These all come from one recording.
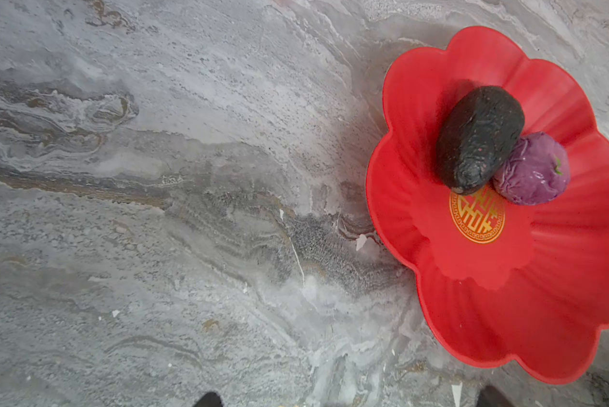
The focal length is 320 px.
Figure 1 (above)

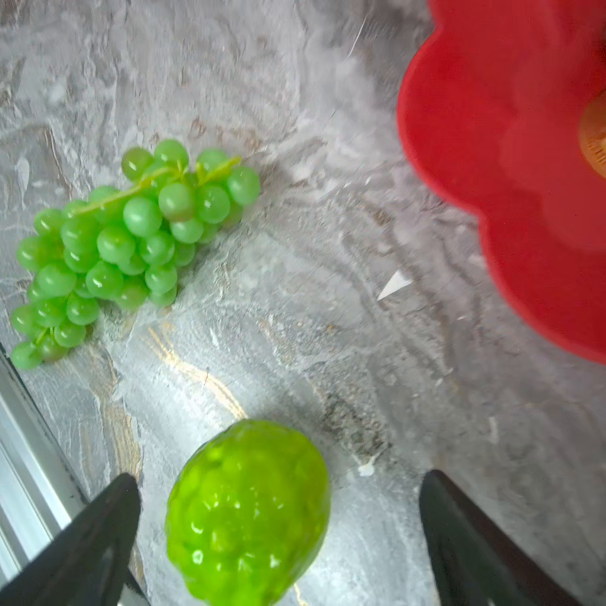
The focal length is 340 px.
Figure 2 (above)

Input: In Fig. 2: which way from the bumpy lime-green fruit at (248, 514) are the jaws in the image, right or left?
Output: Right.
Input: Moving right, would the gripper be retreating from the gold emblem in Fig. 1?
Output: No.
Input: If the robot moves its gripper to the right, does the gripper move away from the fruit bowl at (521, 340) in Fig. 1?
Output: No.
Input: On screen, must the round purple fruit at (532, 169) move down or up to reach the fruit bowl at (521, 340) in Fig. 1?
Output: Down.
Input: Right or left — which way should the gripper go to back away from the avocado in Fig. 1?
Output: Left.
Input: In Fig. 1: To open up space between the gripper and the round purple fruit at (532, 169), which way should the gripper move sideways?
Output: Left.
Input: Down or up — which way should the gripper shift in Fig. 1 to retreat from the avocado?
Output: Down.
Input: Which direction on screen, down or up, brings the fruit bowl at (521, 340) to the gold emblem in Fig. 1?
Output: Up.
